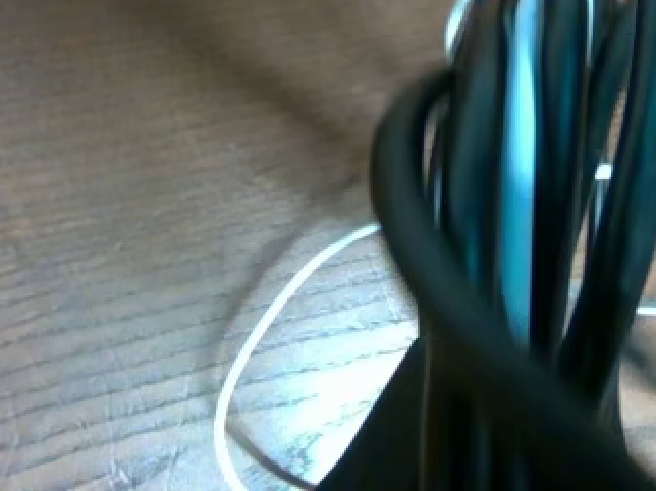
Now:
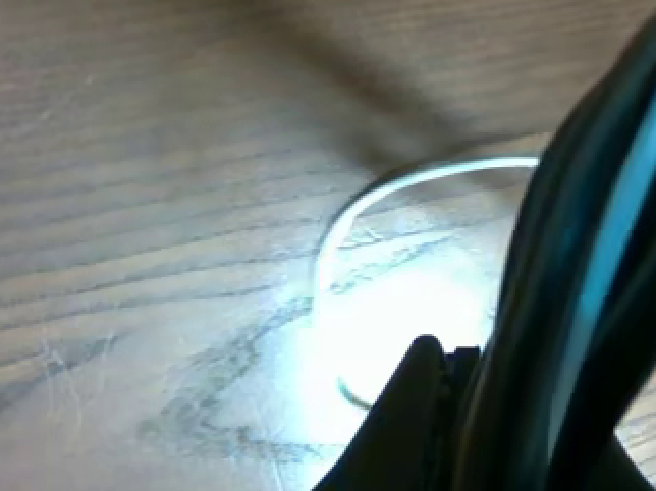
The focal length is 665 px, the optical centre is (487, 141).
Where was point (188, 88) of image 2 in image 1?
[246, 213]
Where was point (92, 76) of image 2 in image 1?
[161, 207]
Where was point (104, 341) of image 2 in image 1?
[168, 457]
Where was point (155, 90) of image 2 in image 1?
[217, 217]
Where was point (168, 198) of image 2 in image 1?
[227, 316]
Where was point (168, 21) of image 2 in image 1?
[228, 154]
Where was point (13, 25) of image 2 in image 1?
[92, 166]
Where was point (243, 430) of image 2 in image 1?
out of view
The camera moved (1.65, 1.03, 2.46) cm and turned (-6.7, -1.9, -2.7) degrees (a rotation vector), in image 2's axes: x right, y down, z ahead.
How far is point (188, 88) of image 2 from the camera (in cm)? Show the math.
Match in image 1: (246, 213)
Lens distortion: small
Corrected for the turn = (246, 213) rotated by (6.7, 1.9, 2.7) degrees = (271, 124)
Disparity in x = 271 - 188 = 83 px
Pixels from centre = 271 - 487 = -216 px
Depth = (focal length × move right - pixels from centre × move ahead) / disparity = (665 × 1.65 - (-216) × 2.46) / 83 = (1097.25 - (-531.36)) / 83 = 1628.61 / 83 = 19.6 cm
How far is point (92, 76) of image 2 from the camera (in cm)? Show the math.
Match in image 1: (161, 207)
Lens distortion: small
Corrected for the turn = (161, 207) rotated by (6.7, 1.9, 2.7) degrees = (188, 114)
Disparity in x = 188 - 92 = 96 px
Pixels from centre = 188 - 487 = -299 px
Depth = (focal length × move right - pixels from centre × move ahead) / disparity = (665 × 1.65 - (-299) × 2.46) / 96 = (1097.25 - (-735.54)) / 96 = 1832.79 / 96 = 19.1 cm
